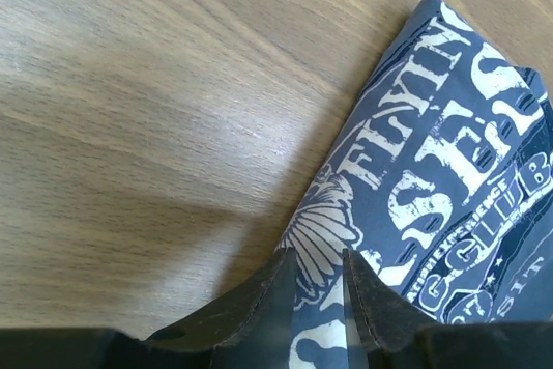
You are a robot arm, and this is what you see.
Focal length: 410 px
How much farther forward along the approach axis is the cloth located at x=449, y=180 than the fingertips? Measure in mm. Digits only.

37

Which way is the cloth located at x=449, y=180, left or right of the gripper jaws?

right

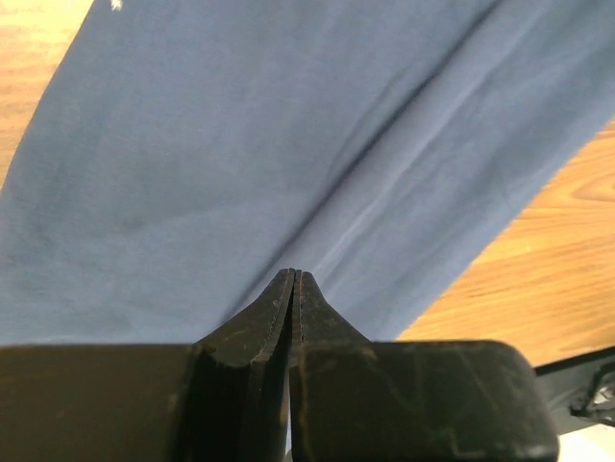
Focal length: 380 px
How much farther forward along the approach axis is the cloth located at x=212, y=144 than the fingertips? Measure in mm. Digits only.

61

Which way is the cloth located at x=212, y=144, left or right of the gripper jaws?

left

